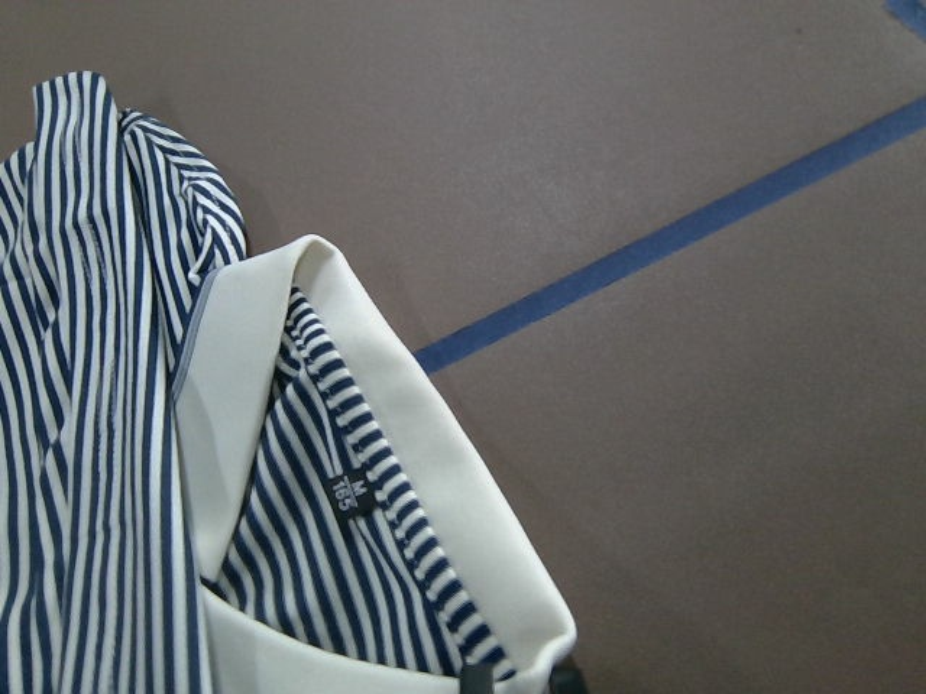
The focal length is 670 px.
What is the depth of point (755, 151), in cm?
22.5
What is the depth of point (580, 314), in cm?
21.5
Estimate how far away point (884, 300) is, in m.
0.195
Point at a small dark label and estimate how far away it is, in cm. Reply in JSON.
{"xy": [349, 490], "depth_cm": 19.5}
